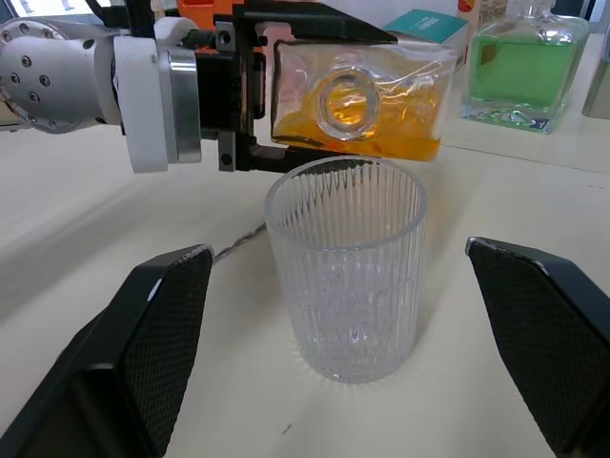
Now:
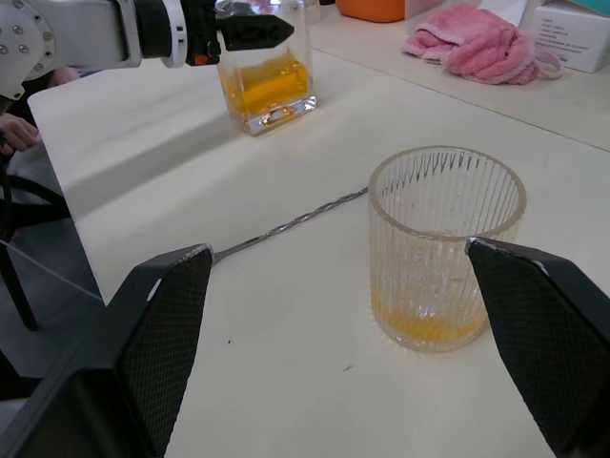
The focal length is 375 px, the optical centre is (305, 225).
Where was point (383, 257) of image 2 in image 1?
[299, 287]
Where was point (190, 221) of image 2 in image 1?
[64, 304]
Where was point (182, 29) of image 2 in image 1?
moved
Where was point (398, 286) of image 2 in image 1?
[323, 316]
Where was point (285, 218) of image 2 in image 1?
hidden
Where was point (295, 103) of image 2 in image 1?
hidden
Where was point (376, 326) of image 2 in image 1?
[307, 368]
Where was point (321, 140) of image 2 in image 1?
[207, 186]
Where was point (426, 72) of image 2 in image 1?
hidden
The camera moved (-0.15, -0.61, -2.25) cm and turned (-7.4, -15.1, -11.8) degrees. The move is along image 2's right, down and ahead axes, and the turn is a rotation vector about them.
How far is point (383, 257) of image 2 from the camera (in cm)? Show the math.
Match in image 1: (299, 287)
Lens distortion: small
Corrected for the turn = (299, 287) rotated by (7.4, 15.1, 11.8) degrees = (391, 247)
Disparity in y = 247 - 257 = -10 px
Pixels from centre = 247 - 225 = 22 px
Depth = (focal length × move down - pixels from centre × move ahead) / disparity = (375 × (-0.61) - 22 × (-2.25)) / (-10) = (-228.75 - (-49.5)) / (-10) = -179.25 / (-10) = 17.9 cm
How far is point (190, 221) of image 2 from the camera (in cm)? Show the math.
Match in image 1: (64, 304)
Lens distortion: small
Corrected for the turn = (64, 304) rotated by (7.4, 15.1, 11.8) degrees = (182, 213)
Disparity in x = 182 - 190 = -8 px, too small to triangulate
Estimated depth ≈ 32.6 cm
